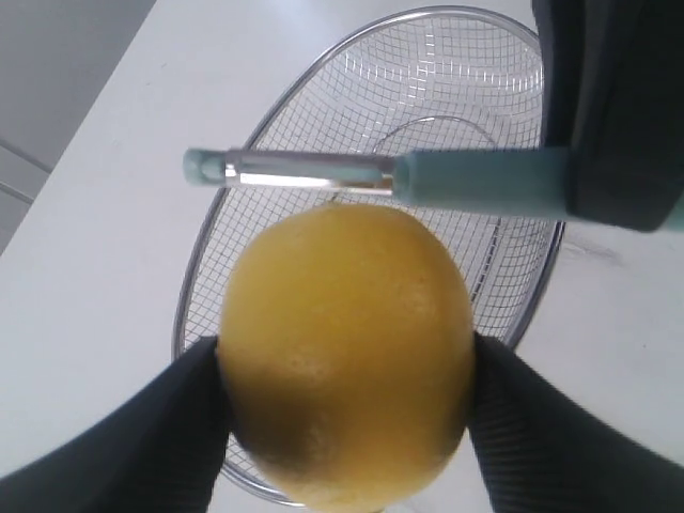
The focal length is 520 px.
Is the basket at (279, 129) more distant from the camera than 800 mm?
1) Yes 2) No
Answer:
2)
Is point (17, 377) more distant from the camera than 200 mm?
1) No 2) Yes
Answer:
2)
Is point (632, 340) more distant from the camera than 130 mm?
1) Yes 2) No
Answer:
1)
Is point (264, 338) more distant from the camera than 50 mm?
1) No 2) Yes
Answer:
2)
